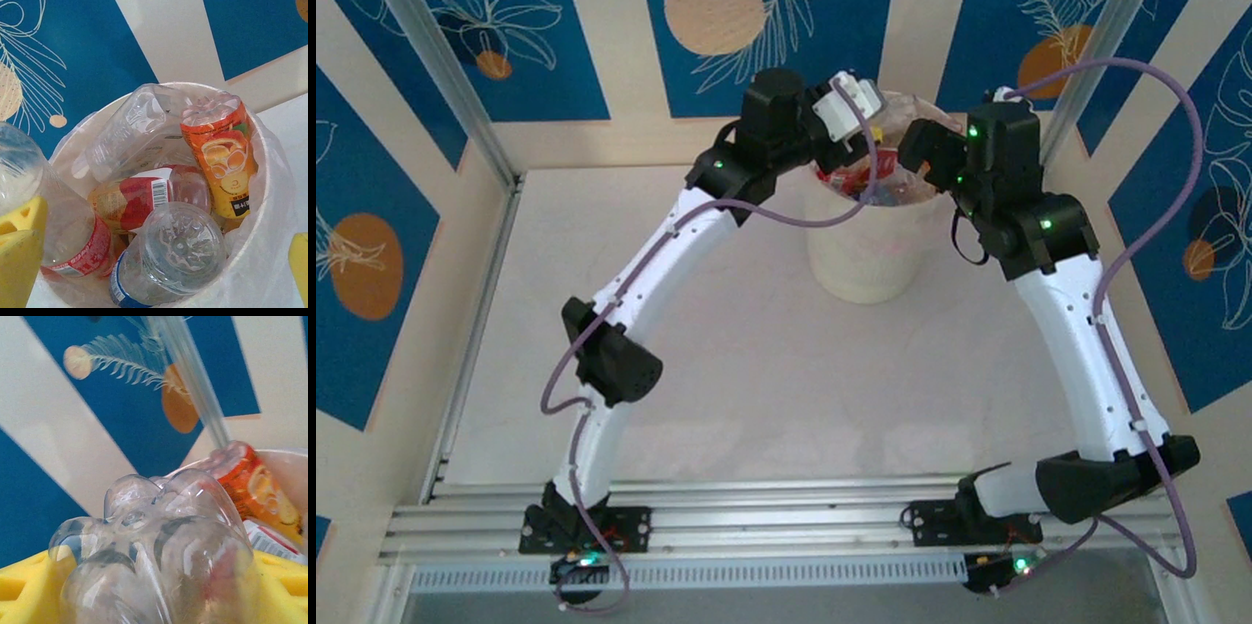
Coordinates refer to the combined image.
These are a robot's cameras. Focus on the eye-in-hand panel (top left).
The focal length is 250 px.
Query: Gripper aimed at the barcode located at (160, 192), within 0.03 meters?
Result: no
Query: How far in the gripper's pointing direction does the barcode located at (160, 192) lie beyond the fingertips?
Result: 12.6 centimeters
